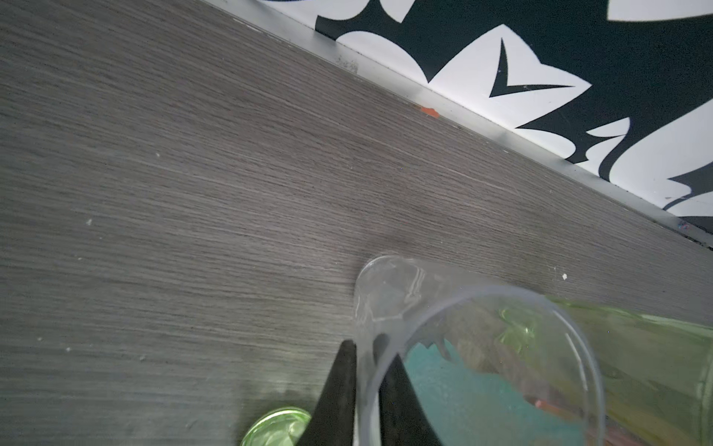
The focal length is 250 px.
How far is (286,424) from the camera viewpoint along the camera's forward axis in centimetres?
18.7

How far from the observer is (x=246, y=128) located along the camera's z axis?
0.189m

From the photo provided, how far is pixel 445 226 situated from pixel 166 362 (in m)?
0.241

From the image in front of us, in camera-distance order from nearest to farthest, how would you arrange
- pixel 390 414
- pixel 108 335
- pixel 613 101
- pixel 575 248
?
pixel 390 414
pixel 108 335
pixel 613 101
pixel 575 248

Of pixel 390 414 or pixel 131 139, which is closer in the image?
pixel 390 414

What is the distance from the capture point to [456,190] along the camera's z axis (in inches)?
9.93

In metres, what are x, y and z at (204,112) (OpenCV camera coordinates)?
(-0.117, -0.068, 0.180)

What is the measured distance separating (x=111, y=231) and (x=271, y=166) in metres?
0.107

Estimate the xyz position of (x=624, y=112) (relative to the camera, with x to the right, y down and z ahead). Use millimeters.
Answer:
(248, -89, 238)

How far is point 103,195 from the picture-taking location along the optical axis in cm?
16.0

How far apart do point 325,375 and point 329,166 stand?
0.527ft

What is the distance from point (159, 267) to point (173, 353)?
0.056m

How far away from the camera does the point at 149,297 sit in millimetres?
166

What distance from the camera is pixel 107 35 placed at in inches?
6.38

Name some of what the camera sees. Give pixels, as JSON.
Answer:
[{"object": "tall clear see-through tumbler", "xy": [405, 294]}]

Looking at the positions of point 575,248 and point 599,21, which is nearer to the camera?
point 599,21

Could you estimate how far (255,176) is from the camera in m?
0.190

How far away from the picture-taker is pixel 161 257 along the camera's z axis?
0.169m
